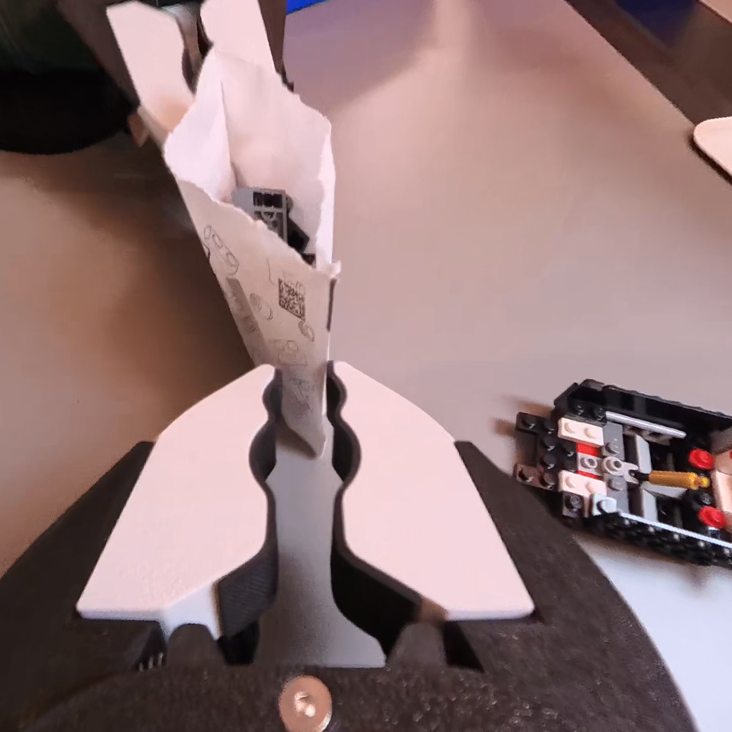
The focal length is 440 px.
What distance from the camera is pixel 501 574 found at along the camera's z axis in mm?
69

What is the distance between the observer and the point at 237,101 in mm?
153

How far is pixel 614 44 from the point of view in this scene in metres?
0.436

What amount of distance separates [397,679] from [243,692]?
1.8 cm

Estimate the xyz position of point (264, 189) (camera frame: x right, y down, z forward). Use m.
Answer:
(-0.036, -0.058, 0.150)

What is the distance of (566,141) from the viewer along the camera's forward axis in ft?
1.115

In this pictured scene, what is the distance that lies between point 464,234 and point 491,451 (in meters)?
0.136

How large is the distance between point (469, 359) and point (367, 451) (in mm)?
139

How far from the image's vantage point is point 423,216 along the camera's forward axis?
27.7 cm

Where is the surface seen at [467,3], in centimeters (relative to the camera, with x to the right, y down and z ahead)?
(8.8, -33.7, 45.9)

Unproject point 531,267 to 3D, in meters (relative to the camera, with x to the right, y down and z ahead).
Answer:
(0.088, -0.052, 0.263)

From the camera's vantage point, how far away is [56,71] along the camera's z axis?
0.284 meters

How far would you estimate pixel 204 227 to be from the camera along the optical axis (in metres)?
0.127

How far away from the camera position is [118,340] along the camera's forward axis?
0.199m

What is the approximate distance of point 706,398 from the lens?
22.7 centimetres

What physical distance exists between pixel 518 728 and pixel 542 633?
0.016m

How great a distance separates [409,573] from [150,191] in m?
0.275
